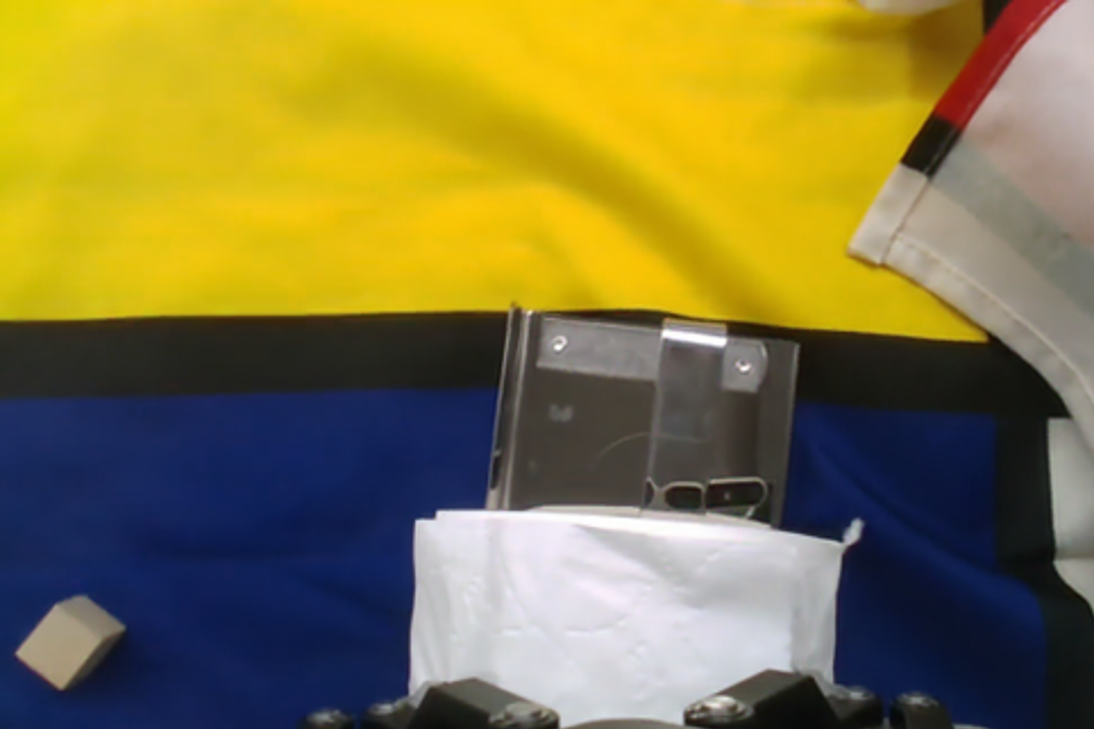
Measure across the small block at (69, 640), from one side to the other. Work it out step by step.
Physical size ~ 2.1 cm
Edge pixels: (43, 618), (97, 663)
Size in pixels = sqrt((97 - 43)**2 + (663 - 618)**2) = 70 px
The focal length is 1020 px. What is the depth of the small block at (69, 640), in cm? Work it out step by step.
Distance from the camera = focal length * physical size / size in pixels = 1020 * 2.1 / 70 = 30.6 cm
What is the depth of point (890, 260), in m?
0.37
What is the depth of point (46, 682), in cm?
33.6
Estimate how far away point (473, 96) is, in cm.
36.3
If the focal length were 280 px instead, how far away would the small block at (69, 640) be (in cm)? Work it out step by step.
Distance from the camera = focal length * physical size / size in pixels = 280 * 2.1 / 70 = 8.4 cm
